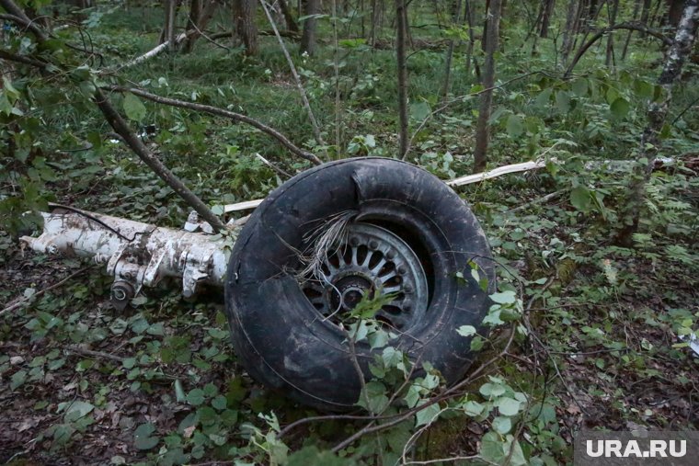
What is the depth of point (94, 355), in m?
3.016
